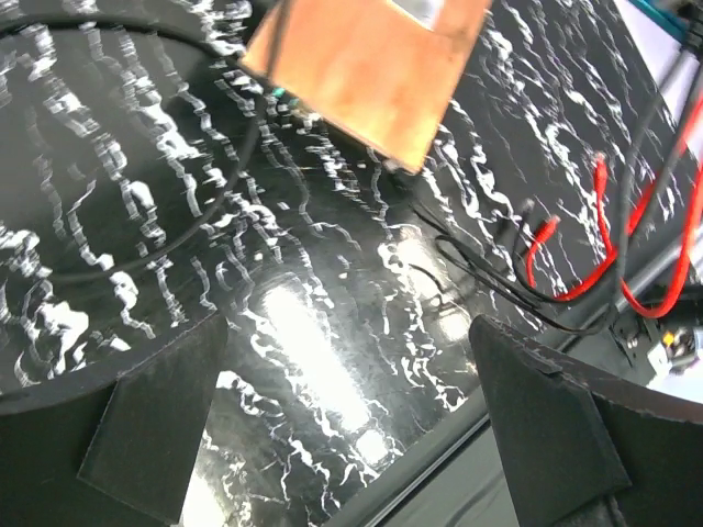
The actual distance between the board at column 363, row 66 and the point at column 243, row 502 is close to 18.4 in.
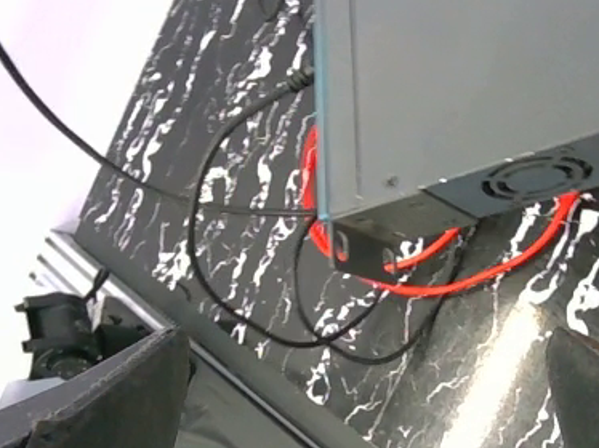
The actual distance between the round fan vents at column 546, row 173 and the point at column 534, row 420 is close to 12.8 in.
